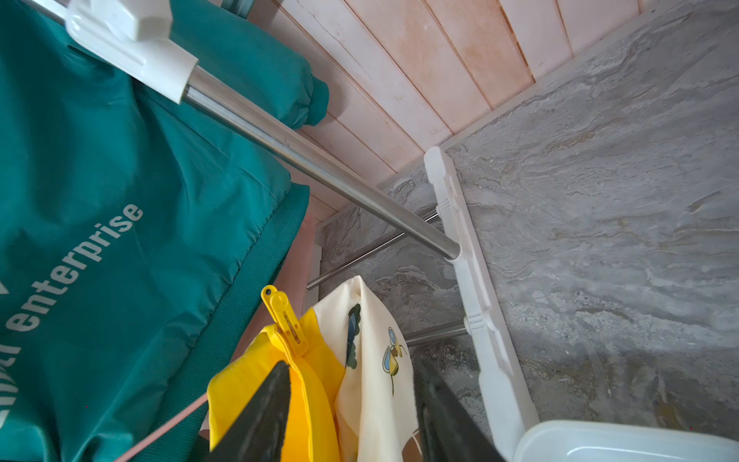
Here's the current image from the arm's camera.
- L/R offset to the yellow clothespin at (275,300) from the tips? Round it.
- 6 centimetres left
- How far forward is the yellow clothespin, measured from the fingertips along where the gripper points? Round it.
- approx. 8 centimetres
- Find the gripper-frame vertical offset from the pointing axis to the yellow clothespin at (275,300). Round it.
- 4 centimetres down
